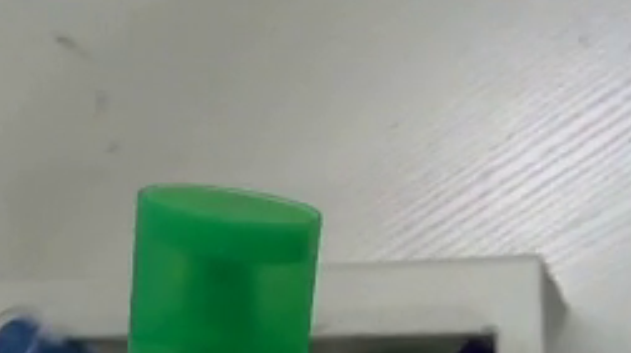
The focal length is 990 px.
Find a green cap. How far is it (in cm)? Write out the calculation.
Position in the image: (224, 274)
Opposite edges: (131, 305), (308, 321)
Span in pixels = sqrt((308 - 131)^2 + (321 - 305)^2) = 178 px
Real span: about 2.5 cm
Distance from the camera = focal length * real span / span in pixels = 990 * 2.5 / 178 = 13.9 cm
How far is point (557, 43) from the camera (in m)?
0.354
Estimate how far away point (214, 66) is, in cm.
40.1
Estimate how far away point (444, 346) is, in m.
0.252
